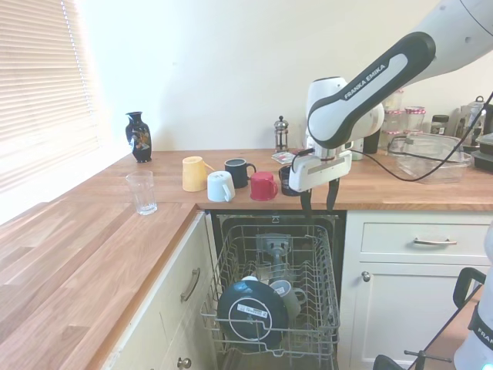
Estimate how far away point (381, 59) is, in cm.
50.2
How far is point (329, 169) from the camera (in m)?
0.783
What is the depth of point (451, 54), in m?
0.462
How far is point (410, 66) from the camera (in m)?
0.476
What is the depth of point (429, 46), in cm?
46.2
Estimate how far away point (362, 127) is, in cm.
61.4
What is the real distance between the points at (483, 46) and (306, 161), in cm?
37.4
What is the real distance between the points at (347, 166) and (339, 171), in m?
0.034
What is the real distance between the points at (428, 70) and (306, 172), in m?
0.327
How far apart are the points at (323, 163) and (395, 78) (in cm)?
30.1
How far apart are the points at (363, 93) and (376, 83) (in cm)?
2.5
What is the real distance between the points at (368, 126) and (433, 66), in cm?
17.1
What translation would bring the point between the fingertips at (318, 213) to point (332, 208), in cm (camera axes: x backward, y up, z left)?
-1.2, 1.2, -4.1
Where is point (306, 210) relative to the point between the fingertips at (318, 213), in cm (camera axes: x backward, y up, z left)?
4.1, 1.0, 4.0
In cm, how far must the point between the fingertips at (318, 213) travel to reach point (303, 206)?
6.4
